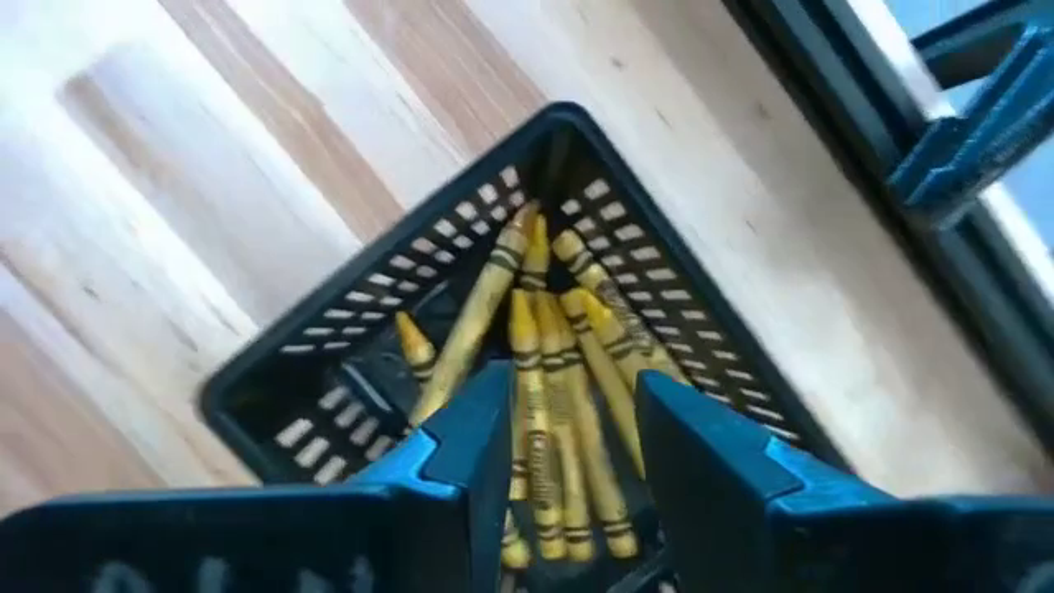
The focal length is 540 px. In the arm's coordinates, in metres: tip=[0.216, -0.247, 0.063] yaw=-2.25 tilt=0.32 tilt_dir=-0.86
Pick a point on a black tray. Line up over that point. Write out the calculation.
Black tray: at (330, 356)
Where the gripper would land: (559, 346)
Offset right in the image ≈ -0.069 m
Offset up in the image ≈ -0.002 m
Image right, in the arm's axes = (cos(yaw), sin(yaw)) = (cos(-2.25), sin(-2.25)) = (-0.628, -0.778)
Image up, in the arm's axes = (-sin(yaw), cos(yaw)) = (0.778, -0.628)
Move = offset right × image right + offset up × image up = -0.069 × (-0.628, -0.778) + (-0.002) × (0.778, -0.628) = (0.042, 0.055) m
Goal = tip + move = (0.216, -0.247) + (0.042, 0.055) = (0.258, -0.192) m
Distance to move = √(0.042² + 0.055²) = 0.069 m
Already lined up (within 0.02 m)? 0.069 ≥ 0.02, so no
